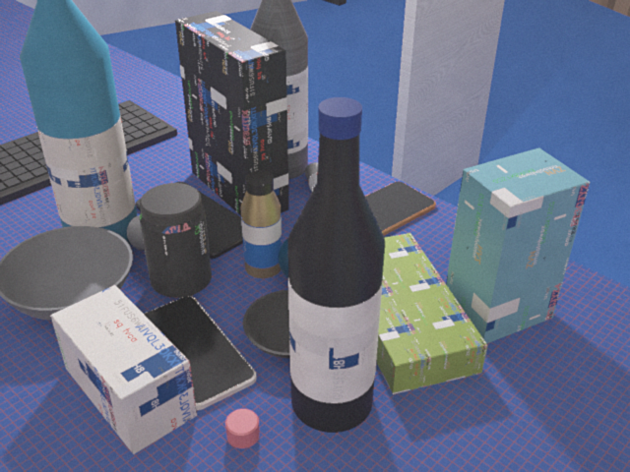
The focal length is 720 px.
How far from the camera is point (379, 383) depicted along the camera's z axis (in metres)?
0.691

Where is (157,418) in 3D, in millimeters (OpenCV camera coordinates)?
(-136, 157, 622)

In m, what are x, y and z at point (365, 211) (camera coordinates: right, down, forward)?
(0.038, -0.018, 0.535)

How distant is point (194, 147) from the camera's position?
95.7 cm

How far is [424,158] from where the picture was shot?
2198 millimetres

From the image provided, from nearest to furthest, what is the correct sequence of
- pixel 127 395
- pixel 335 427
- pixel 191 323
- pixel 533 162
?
1. pixel 127 395
2. pixel 335 427
3. pixel 533 162
4. pixel 191 323

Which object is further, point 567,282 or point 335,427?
point 567,282

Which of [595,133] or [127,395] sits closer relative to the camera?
[127,395]

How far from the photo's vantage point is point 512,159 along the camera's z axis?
0.693 meters

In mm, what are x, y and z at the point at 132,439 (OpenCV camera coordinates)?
(-155, 173, 613)

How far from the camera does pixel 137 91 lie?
1198 mm

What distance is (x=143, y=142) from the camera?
3.408ft

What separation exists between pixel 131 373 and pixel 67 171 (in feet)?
0.912

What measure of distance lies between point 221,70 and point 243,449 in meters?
0.417

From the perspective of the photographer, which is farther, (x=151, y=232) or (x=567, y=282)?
(x=567, y=282)

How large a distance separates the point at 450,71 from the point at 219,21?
4.418ft

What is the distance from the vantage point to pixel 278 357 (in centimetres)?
71.8

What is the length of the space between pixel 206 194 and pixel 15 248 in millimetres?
257

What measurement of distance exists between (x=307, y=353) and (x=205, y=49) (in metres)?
0.406

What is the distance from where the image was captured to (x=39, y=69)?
2.328ft

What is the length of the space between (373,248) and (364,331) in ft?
0.258

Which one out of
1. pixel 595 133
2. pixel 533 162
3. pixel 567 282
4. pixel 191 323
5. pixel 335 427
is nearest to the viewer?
pixel 335 427

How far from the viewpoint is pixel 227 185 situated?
0.911 m
